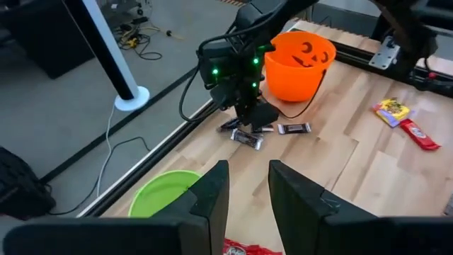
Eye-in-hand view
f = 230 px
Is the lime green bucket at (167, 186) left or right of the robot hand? left
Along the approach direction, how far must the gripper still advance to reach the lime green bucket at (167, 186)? 27.2 centimeters
